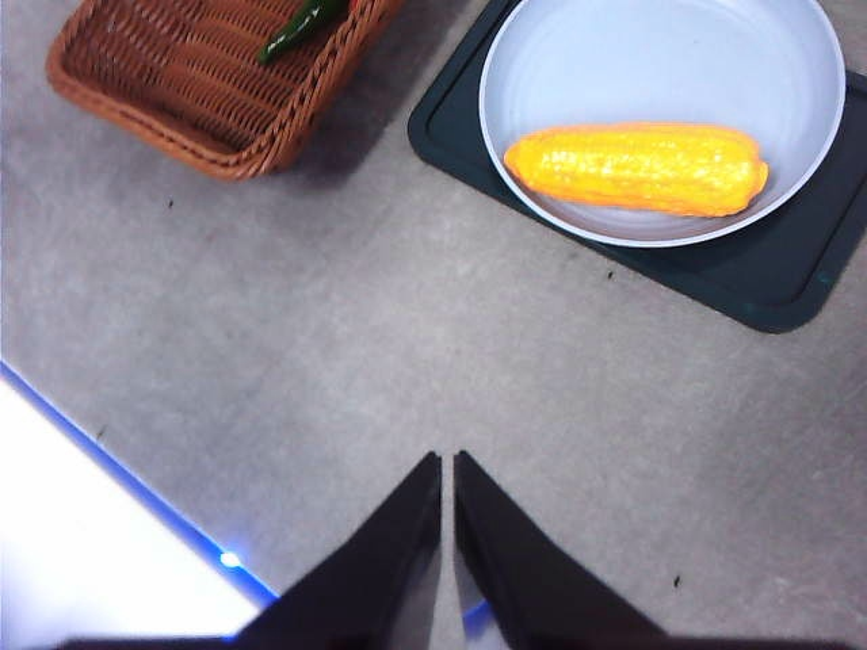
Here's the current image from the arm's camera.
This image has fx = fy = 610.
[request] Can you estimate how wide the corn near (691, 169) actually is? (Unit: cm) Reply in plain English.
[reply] Best guess: 4.4 centimeters.
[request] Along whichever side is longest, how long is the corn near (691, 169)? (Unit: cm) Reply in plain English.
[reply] around 13.8 centimeters
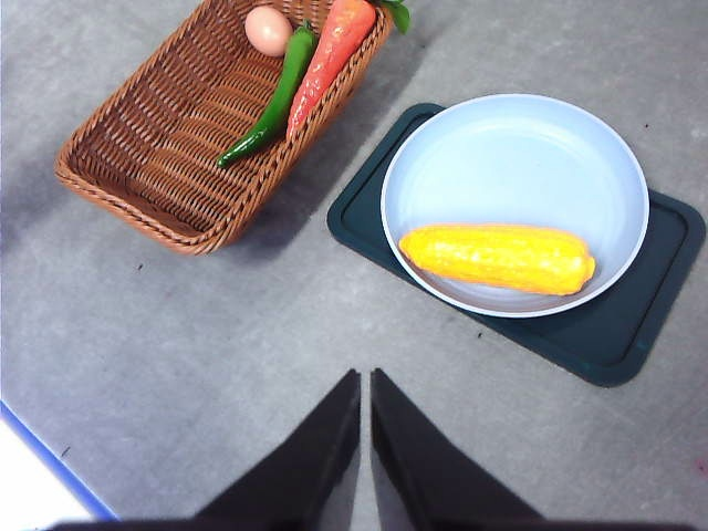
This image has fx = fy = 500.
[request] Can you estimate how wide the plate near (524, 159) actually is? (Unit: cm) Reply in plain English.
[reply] Best guess: 19.6 centimeters.
